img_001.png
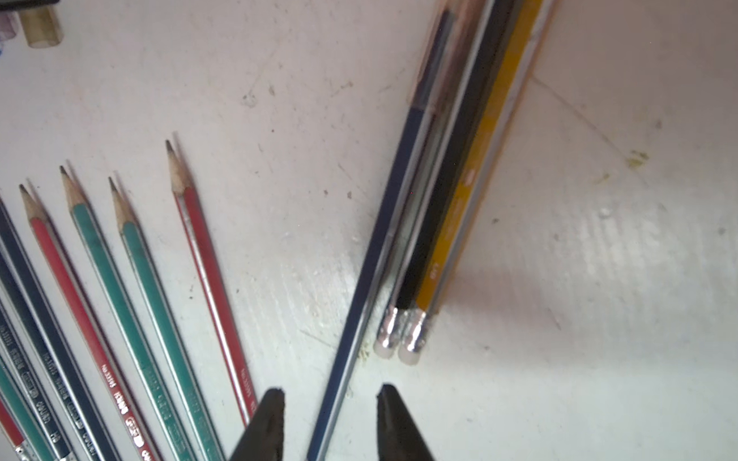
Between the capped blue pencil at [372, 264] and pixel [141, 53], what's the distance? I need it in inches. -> Approximately 4 in.
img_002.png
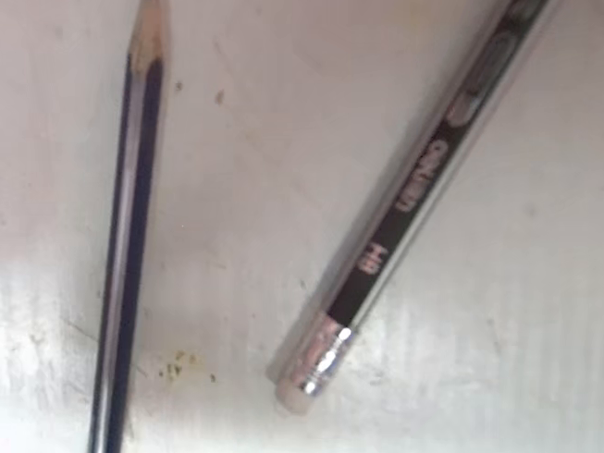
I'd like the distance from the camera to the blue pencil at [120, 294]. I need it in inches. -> Approximately 5 in.
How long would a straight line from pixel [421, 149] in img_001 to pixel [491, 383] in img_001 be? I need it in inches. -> Approximately 3 in.
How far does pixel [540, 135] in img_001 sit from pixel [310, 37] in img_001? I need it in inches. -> Approximately 3 in.
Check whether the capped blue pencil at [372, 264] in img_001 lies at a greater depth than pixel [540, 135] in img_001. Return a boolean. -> True
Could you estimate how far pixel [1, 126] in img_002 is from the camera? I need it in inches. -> Approximately 5 in.
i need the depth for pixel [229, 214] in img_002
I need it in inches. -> Approximately 5 in.
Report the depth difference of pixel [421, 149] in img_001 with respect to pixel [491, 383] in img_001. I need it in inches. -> Approximately -1 in.
